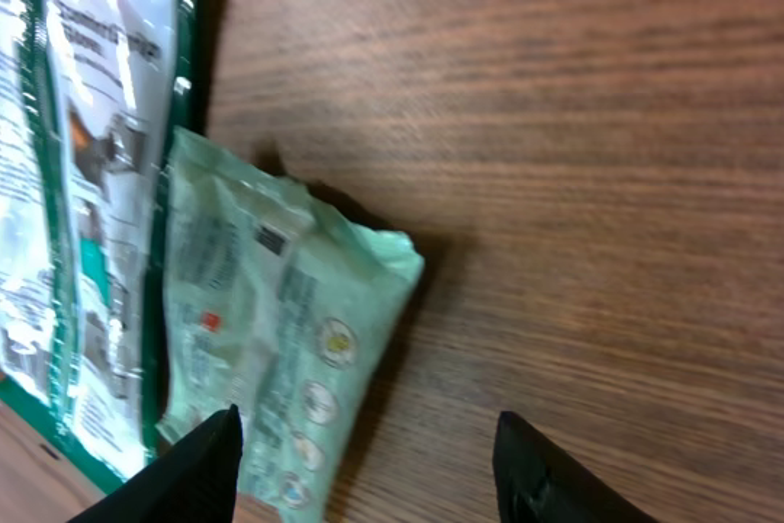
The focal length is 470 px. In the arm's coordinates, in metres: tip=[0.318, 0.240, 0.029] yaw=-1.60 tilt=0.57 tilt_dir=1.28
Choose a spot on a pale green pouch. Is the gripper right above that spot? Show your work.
Pale green pouch: pixel (289, 281)
Going straight down, the gripper lands at: (446, 352)
Offset right in the picture ~ -0.036 m
Offset up in the picture ~ 0.021 m
Picture right, in the arm's axes = (cos(yaw), sin(yaw)) = (cos(-1.60), sin(-1.60)) = (-0.029, -1.000)
Picture up, in the arm's axes = (-sin(yaw), cos(yaw)) = (1.000, -0.029)
Move = offset right * picture right + offset up * picture up = -0.036 * (-0.029, -1.000) + 0.021 * (1.000, -0.029) = (0.022, 0.035) m
Goal = tip + move = (0.318, 0.240) + (0.022, 0.035) = (0.340, 0.275) m
Distance to move = sqrt(0.022**2 + 0.035**2) = 0.041 m
Lined up (within 0.02 m)? 0.041 >= 0.02, so no
